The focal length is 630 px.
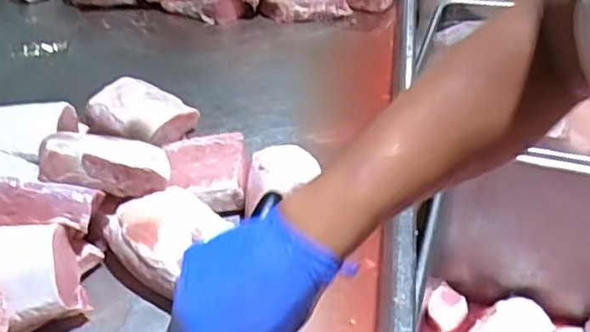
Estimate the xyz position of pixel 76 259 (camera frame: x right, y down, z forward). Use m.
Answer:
(-0.268, 0.115, 0.772)

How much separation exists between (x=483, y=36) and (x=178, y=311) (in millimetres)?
263

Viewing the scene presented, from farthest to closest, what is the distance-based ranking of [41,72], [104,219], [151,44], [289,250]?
[41,72]
[151,44]
[104,219]
[289,250]

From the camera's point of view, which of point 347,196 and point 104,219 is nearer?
point 347,196

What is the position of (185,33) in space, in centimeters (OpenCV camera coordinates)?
(-26.0, -31.6, 152.3)

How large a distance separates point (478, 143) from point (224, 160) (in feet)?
1.825

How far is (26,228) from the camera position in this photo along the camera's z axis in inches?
29.26

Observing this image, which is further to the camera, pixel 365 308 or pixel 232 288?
pixel 365 308

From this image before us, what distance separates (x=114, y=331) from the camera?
2.417 feet

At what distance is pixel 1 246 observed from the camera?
2.396 feet

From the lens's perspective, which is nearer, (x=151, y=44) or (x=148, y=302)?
(x=148, y=302)

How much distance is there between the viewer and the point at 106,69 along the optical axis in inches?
62.58

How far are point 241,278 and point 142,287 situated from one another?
42.5cm

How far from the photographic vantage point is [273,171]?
34.97 inches

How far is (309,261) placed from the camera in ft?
1.247

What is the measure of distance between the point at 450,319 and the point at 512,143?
104.4 centimetres

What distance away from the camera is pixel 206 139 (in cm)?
94.0

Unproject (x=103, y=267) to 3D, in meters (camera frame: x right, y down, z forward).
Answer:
(-0.251, 0.134, 0.826)

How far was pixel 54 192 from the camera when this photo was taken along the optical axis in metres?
0.748

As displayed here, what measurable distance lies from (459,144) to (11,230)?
56.3 centimetres

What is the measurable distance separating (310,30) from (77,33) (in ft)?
1.990

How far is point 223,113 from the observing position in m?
1.152

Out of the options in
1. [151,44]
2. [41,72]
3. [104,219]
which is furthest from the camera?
[41,72]
